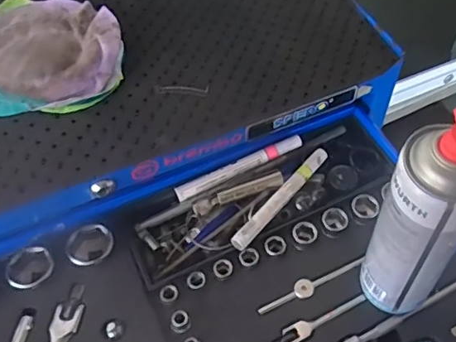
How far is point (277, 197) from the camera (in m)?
0.53
